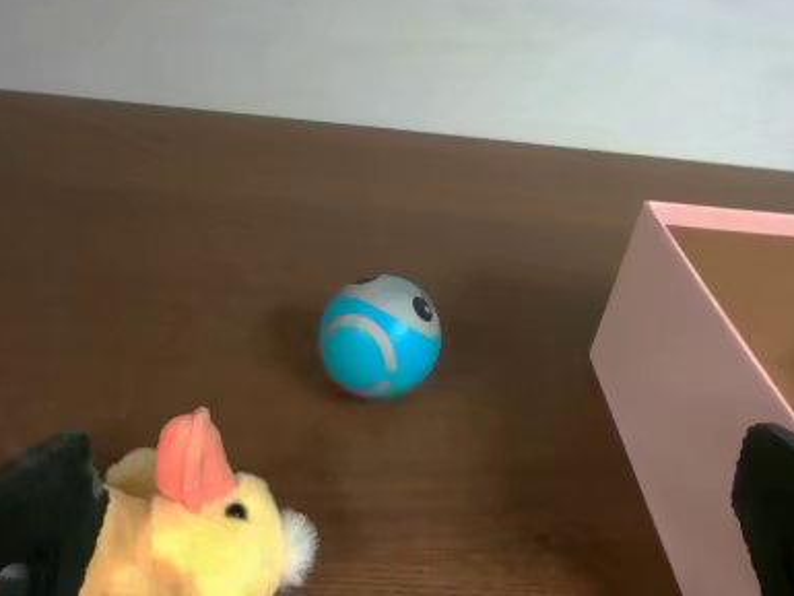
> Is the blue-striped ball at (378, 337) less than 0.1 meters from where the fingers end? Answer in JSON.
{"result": false}
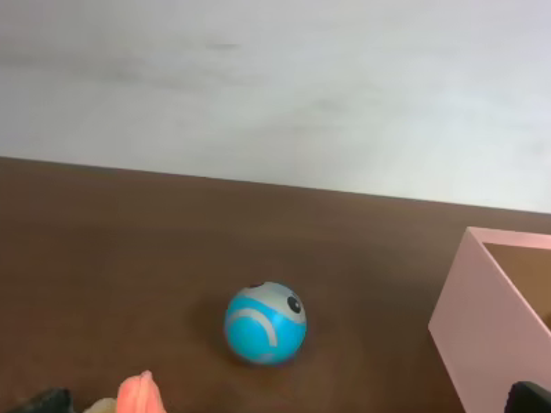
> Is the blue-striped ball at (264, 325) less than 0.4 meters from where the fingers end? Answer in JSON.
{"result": true}
